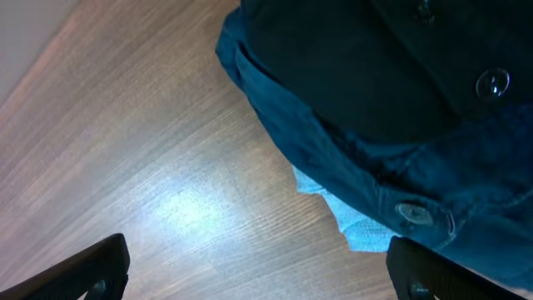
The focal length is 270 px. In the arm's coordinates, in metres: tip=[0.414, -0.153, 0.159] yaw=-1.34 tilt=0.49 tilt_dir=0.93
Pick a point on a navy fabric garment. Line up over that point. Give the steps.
Navy fabric garment: at (443, 188)
Going straight down, the gripper lands at: (314, 186)
Gap right in the image: about 0.069 m
Gap up in the image: about 0.015 m
Image right, in the arm's axes = (cos(yaw), sin(yaw)) = (cos(-1.34), sin(-1.34)) = (0.229, -0.973)
Image up, in the arm's axes = (-sin(yaw), cos(yaw)) = (0.973, 0.229)
Move = gap right * image right + gap up * image up = 0.069 * (0.229, -0.973) + 0.015 * (0.973, 0.229) = (0.030, -0.064) m
New position = tip + move = (0.414, -0.153) + (0.030, -0.064) = (0.444, -0.217) m
Distance to move = sqrt(0.030^2 + (-0.064)^2) = 0.071 m
Lined up before the move (within 0.02 m)? 0.071 >= 0.02, so no
